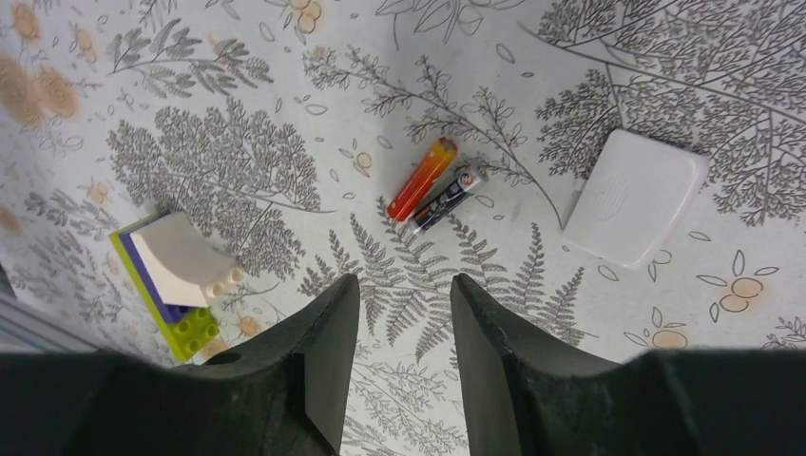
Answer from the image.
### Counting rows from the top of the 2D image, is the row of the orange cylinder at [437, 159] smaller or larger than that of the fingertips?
smaller

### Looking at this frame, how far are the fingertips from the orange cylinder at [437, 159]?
5.3 cm

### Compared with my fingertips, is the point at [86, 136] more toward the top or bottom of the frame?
top

